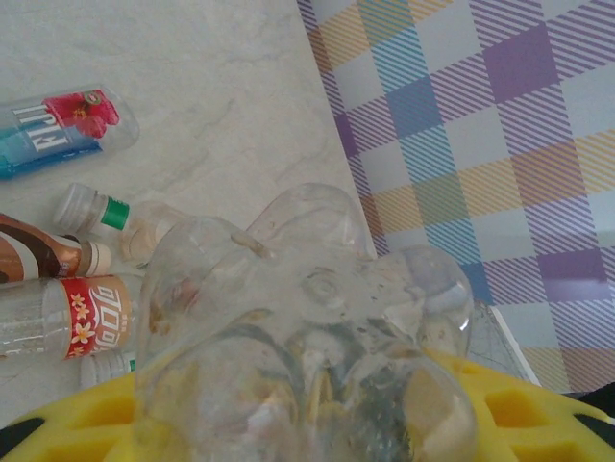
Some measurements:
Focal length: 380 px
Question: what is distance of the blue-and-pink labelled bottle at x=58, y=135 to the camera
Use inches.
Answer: 11in, roughly.

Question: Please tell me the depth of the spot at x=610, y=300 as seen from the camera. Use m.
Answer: The camera is 0.60m from the spot at x=610, y=300.

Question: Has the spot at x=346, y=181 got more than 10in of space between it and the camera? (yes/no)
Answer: yes

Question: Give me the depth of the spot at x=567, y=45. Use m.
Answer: Roughly 0.54m.

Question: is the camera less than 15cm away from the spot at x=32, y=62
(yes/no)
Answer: no

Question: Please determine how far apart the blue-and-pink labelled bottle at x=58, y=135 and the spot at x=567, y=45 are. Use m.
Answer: It's about 0.65m.

